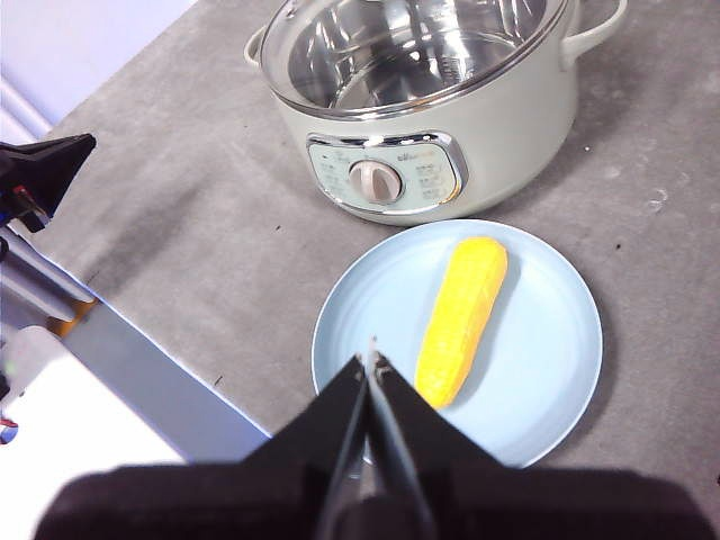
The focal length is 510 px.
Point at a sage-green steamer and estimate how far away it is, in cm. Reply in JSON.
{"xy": [506, 124], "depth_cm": 34.8}
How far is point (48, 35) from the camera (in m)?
1.24
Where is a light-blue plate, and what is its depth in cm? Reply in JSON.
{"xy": [557, 338], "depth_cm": 34.6}
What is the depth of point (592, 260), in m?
0.38
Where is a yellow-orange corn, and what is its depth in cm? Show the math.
Pixel: (461, 317)
Edge pixels: (432, 312), (482, 330)
Span in pixels = sqrt((482 - 432)^2 + (330 - 312)^2) = 53 px
Actual span ≈ 3.6 cm
Distance = focal length * actual span / span in pixels = 510 * 3.6 / 53 = 34.6 cm
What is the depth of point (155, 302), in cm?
49.0
